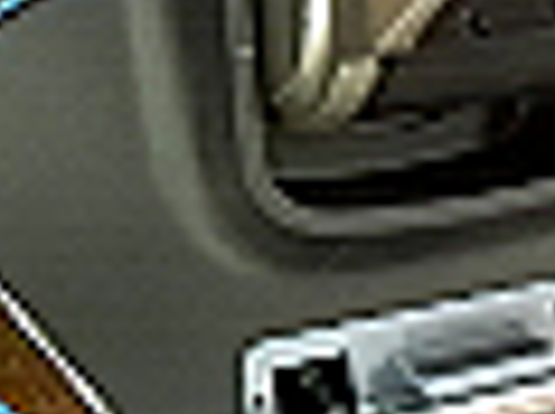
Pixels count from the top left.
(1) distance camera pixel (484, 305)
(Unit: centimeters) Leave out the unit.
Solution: 44.0
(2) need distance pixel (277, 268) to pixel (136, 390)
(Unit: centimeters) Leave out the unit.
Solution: 8.4
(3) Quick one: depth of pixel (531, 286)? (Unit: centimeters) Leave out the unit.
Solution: 45.3
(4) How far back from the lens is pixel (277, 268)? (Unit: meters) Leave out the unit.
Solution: 0.398
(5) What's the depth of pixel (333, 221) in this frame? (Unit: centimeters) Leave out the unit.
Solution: 37.9
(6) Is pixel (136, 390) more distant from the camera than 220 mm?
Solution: Yep
